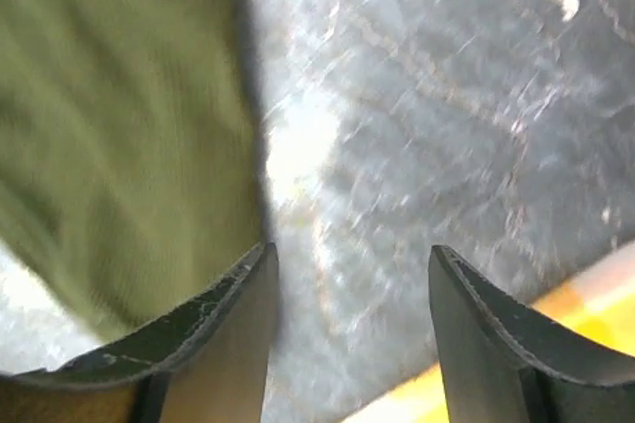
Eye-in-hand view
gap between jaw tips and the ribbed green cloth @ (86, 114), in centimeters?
9.5 cm
